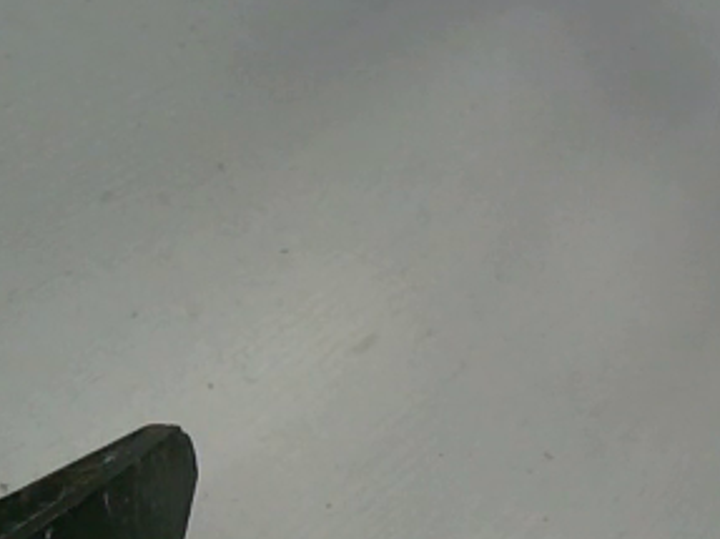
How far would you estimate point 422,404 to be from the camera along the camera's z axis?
0.352 meters

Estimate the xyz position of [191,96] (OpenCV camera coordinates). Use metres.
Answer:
(-0.060, -0.063, 0.379)

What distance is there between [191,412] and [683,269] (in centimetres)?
21.0

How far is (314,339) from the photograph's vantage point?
35.2 cm

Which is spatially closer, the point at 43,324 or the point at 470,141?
the point at 43,324

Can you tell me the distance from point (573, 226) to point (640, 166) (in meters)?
0.049

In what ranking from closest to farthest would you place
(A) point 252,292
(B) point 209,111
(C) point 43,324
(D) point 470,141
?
1. (C) point 43,324
2. (A) point 252,292
3. (B) point 209,111
4. (D) point 470,141

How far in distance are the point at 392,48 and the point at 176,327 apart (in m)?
0.150

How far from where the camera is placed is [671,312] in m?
0.394

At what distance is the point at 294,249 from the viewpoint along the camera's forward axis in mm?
364

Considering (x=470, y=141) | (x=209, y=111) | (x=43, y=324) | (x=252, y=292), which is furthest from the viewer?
(x=470, y=141)

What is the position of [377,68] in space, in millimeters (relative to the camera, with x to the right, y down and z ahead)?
(8, -80, 405)

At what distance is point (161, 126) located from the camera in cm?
37.1

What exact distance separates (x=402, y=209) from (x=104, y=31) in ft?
0.414

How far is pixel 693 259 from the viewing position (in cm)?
40.7

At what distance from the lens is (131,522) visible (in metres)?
0.131

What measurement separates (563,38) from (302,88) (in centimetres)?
12.4

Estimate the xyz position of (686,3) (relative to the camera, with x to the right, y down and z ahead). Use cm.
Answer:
(15.7, -12.8, 46.6)

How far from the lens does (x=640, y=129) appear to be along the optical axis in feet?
1.404

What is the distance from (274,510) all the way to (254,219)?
10.5 cm

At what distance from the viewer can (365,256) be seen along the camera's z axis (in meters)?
0.370

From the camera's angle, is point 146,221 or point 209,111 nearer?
point 146,221

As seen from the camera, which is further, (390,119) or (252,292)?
(390,119)
